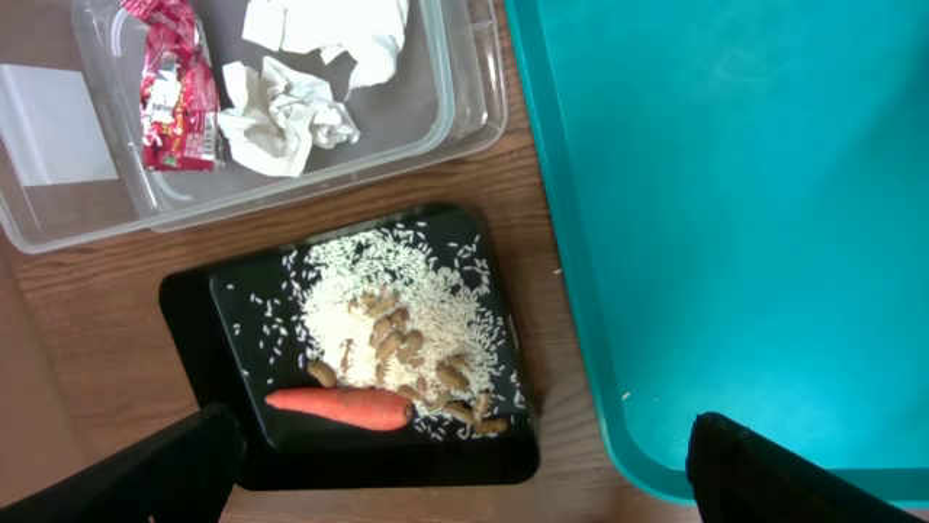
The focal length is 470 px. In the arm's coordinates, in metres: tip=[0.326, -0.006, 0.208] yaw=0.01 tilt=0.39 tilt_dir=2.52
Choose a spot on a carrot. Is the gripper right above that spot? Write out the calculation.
Carrot: pixel (372, 408)
Going straight down, the gripper lands at: (571, 248)
Offset right in the image ≈ -0.136 m
Offset up in the image ≈ -0.129 m
Image right, in the arm's axes = (cos(yaw), sin(yaw)) = (cos(0.01), sin(0.01)) = (1.000, 0.010)
Image up, in the arm's axes = (-sin(yaw), cos(yaw)) = (-0.010, 1.000)
Move = offset right × image right + offset up × image up = -0.136 × (1.000, 0.010) + (-0.129) × (-0.010, 1.000) = (-0.135, -0.130) m
New position = tip + move = (0.326, -0.006) + (-0.135, -0.130) = (0.191, -0.136) m
Distance to move = √((-0.135)² + (-0.130)²) = 0.187 m
Lined up (within 0.02 m)? 0.187 ≥ 0.02, so no
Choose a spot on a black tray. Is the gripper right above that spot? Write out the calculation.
Black tray: pixel (311, 452)
Going straight down, the gripper lands at: (571, 248)
Offset right in the image ≈ -0.209 m
Offset up in the image ≈ -0.195 m
Image right, in the arm's axes = (cos(yaw), sin(yaw)) = (cos(0.01), sin(0.01)) = (1.000, 0.010)
Image up, in the arm's axes = (-sin(yaw), cos(yaw)) = (-0.010, 1.000)
Move = offset right × image right + offset up × image up = -0.209 × (1.000, 0.010) + (-0.195) × (-0.010, 1.000) = (-0.207, -0.197) m
New position = tip + move = (0.326, -0.006) + (-0.207, -0.197) = (0.119, -0.203) m
Distance to move = √((-0.207)² + (-0.197)²) = 0.286 m
Lined up (within 0.02 m)? 0.286 ≥ 0.02, so no
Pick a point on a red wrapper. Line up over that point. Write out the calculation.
Red wrapper: pixel (179, 106)
Going straight down, the gripper lands at: (571, 248)
Offset right in the image ≈ -0.273 m
Offset up in the image ≈ 0.086 m
Image right, in the arm's axes = (cos(yaw), sin(yaw)) = (cos(0.01), sin(0.01)) = (1.000, 0.010)
Image up, in the arm's axes = (-sin(yaw), cos(yaw)) = (-0.010, 1.000)
Move = offset right × image right + offset up × image up = -0.273 × (1.000, 0.010) + 0.086 × (-0.010, 1.000) = (-0.274, 0.083) m
New position = tip + move = (0.326, -0.006) + (-0.274, 0.083) = (0.052, 0.077) m
Distance to move = √((-0.274)² + 0.083²) = 0.286 m
Lined up to begin with (within 0.02 m)? 0.286 ≥ 0.02, so no
